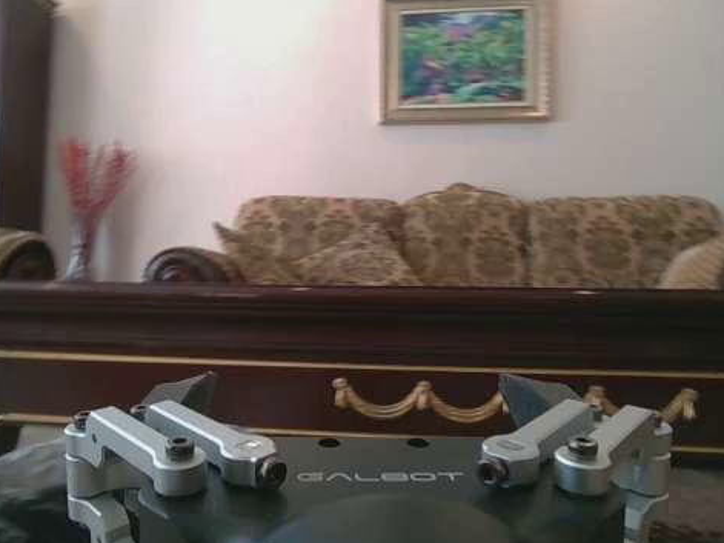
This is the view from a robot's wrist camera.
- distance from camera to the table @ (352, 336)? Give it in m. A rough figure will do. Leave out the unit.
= 0.82
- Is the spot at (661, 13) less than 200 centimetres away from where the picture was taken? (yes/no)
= No
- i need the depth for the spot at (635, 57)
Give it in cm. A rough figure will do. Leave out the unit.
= 286
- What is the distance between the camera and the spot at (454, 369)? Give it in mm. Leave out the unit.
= 809
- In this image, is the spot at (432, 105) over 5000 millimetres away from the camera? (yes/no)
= No
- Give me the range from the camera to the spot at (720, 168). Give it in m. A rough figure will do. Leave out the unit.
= 2.80
